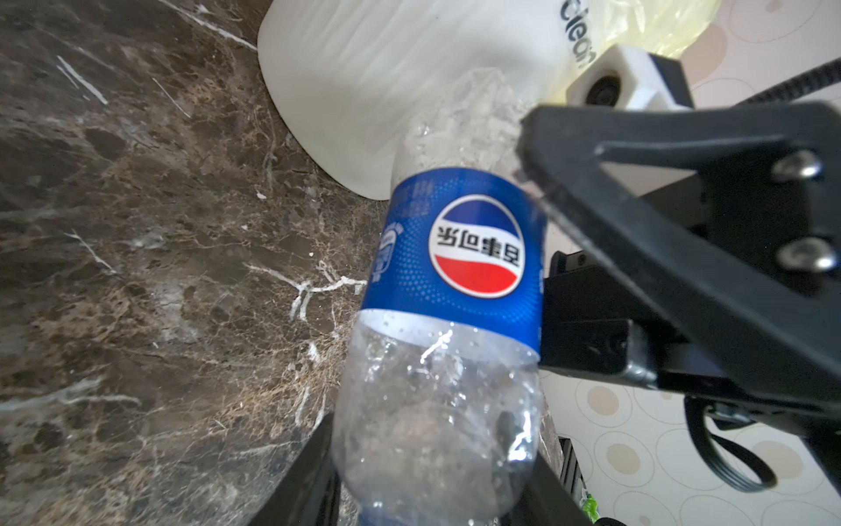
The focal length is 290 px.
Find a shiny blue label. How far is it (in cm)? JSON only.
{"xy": [460, 254], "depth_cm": 7.1}
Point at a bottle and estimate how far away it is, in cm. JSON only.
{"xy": [439, 406], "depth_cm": 6.4}
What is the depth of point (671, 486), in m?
0.571
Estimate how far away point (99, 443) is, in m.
0.129
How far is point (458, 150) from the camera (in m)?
0.083
